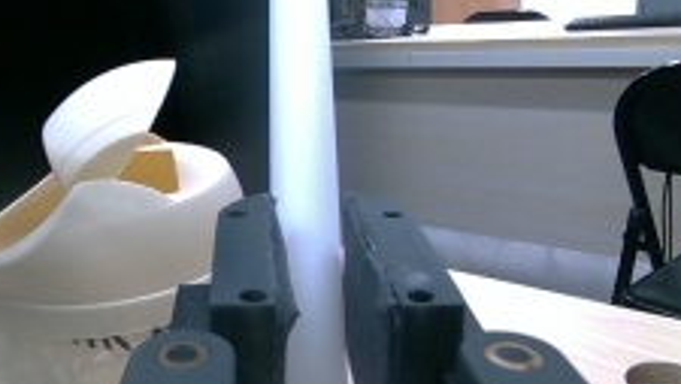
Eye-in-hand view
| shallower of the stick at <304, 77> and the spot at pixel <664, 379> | The stick at <304, 77>. |
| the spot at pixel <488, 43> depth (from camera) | 64 inches. |
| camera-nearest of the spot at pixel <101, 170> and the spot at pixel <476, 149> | The spot at pixel <101, 170>. |
